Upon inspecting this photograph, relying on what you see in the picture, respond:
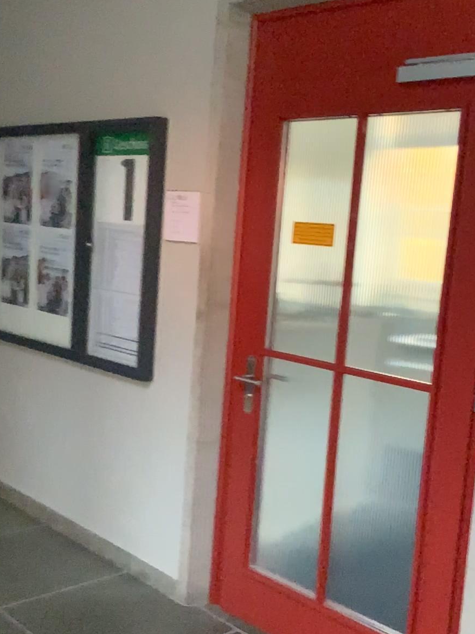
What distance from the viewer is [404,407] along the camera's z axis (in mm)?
3217

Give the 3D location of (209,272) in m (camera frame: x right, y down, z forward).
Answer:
(-0.11, -0.17, 3.43)

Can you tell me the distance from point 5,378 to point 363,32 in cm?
266

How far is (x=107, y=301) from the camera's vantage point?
12.9ft

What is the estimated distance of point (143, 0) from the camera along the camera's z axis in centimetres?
370

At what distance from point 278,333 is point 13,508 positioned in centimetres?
168

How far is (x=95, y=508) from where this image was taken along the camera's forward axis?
4.08m

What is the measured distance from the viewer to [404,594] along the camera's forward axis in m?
2.94

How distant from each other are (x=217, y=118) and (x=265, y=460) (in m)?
1.39

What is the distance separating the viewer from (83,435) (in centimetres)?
413

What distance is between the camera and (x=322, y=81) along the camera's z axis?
3116 mm

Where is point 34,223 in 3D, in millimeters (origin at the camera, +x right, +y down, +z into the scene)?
(-1030, -471, 4346)

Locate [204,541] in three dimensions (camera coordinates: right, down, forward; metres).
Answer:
(-0.13, 0.92, 3.55)

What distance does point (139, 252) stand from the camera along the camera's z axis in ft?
12.2

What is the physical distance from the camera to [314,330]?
162 inches
